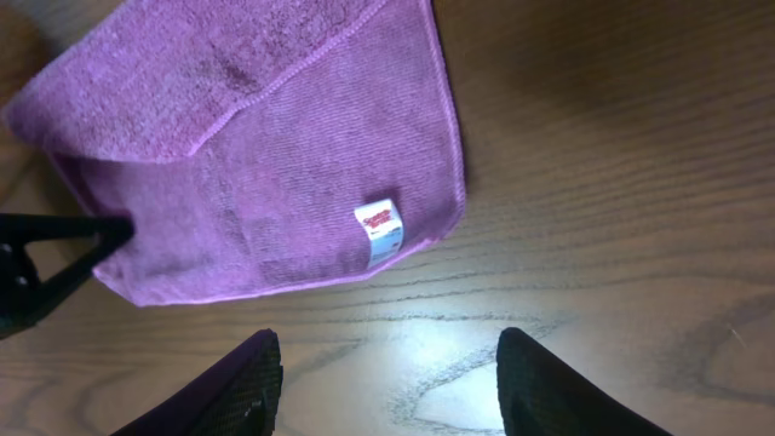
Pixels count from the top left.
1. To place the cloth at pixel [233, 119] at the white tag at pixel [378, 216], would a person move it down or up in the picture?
Down
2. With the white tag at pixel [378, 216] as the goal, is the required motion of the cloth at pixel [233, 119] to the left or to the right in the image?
Right
